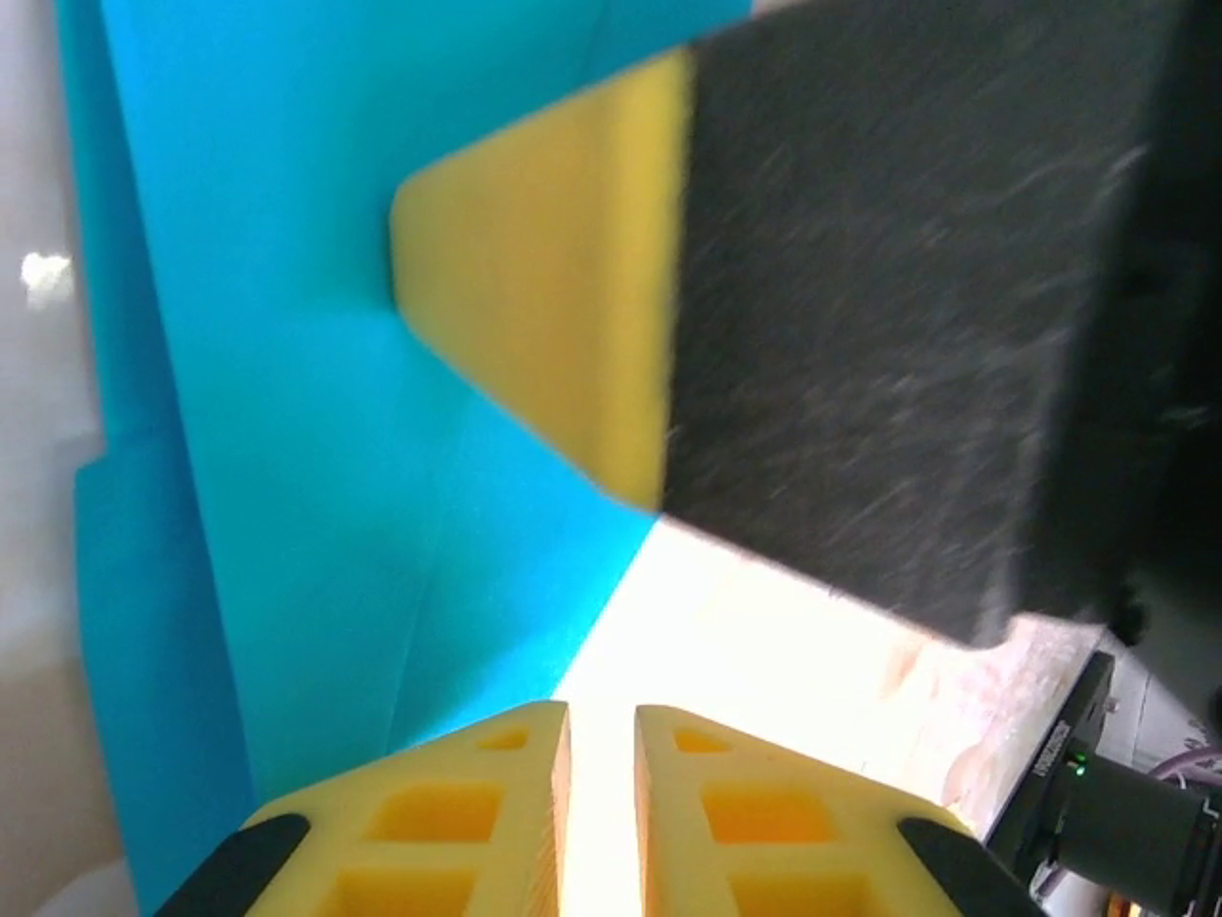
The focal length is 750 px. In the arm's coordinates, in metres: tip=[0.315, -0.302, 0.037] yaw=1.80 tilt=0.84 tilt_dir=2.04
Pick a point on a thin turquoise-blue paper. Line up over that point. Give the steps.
Thin turquoise-blue paper: at (413, 572)
Where the gripper would land: (496, 676)
Gap right in the image ≈ -0.012 m
Gap up in the image ≈ 0.020 m
Image right, in the arm's axes = (cos(yaw), sin(yaw)) = (cos(1.80), sin(1.80)) = (-0.227, 0.974)
Image up, in the arm's axes = (-sin(yaw), cos(yaw)) = (-0.974, -0.227)
Move = gap right × image right + gap up × image up = -0.012 × (-0.227, 0.974) + 0.020 × (-0.974, -0.227) = (-0.017, -0.016) m
New position = tip + move = (0.315, -0.302) + (-0.017, -0.016) = (0.298, -0.318) m
Length of the move = √((-0.017)² + (-0.016)²) = 0.023 m
Lined up before moving (within 0.02 m)? 0.023 ≥ 0.02, so no
